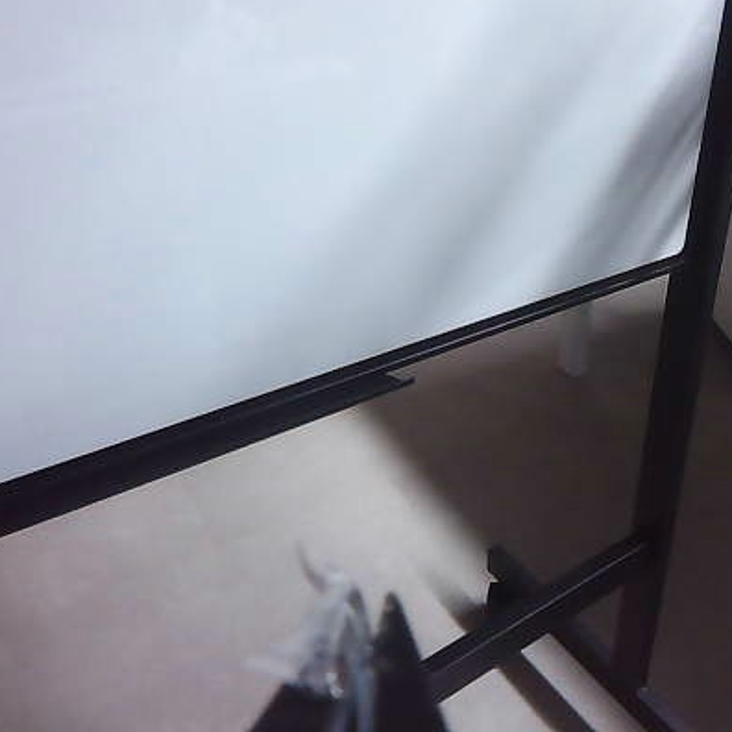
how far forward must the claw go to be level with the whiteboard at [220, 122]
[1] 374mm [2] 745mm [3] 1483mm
[1]
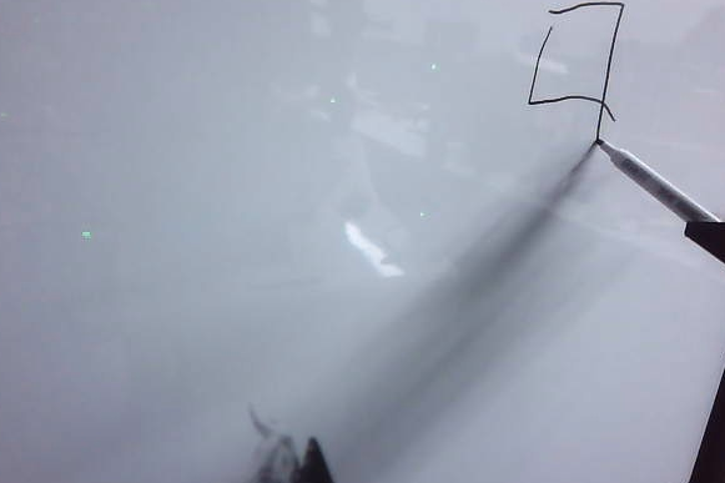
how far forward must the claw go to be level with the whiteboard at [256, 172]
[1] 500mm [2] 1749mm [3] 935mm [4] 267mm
[4]
